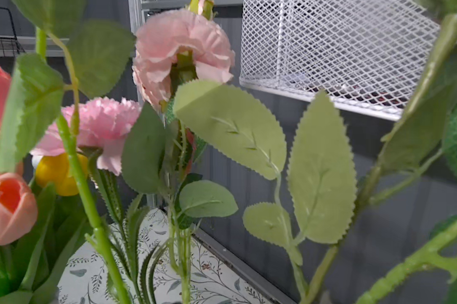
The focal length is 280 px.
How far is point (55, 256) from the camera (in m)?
0.23
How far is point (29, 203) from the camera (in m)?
0.15
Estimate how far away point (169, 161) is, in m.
0.18
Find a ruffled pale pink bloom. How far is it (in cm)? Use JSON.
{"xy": [174, 32], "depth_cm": 19.7}
